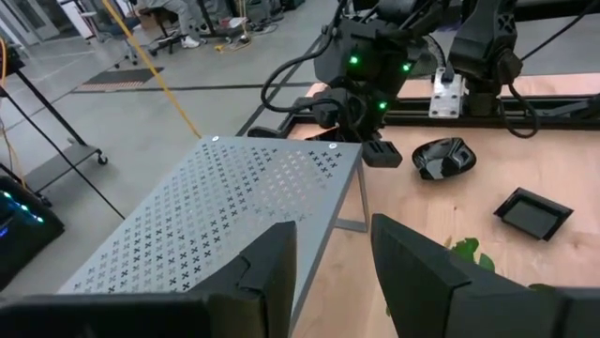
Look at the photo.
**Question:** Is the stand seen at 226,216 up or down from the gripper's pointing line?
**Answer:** It's down in the gripper's frame.

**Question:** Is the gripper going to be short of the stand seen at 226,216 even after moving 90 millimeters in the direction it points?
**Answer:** yes

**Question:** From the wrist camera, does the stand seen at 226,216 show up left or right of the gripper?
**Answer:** The stand seen at 226,216? left.

